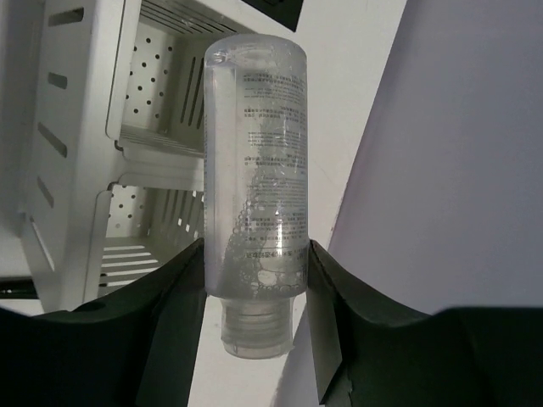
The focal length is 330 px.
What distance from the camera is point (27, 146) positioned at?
23.7 cm

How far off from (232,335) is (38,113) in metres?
0.19

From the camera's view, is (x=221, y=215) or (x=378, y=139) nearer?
(x=221, y=215)

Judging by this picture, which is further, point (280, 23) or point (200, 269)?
point (280, 23)

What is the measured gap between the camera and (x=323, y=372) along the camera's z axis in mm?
95

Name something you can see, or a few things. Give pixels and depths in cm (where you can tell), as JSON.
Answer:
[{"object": "grey-white organizer", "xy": [75, 128], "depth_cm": 14.6}, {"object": "clear bottle", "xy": [255, 161]}]

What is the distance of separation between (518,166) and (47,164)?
1.495ft

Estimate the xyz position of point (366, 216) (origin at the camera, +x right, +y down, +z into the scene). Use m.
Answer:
(0.147, 0.013, 0.512)

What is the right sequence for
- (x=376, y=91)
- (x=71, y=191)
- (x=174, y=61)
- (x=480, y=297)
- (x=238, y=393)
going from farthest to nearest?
(x=238, y=393)
(x=376, y=91)
(x=480, y=297)
(x=174, y=61)
(x=71, y=191)

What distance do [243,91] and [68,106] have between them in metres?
0.10

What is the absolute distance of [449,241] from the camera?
42.8 centimetres

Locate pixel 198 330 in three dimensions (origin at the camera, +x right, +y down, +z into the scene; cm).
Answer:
(-2.7, 4.5, 12.2)

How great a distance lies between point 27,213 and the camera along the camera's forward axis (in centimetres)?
23.0

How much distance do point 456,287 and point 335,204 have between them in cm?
19.7

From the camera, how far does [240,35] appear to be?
0.387 feet

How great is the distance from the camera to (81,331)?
4.8 centimetres

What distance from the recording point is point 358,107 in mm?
469

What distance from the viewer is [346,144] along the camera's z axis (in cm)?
48.1
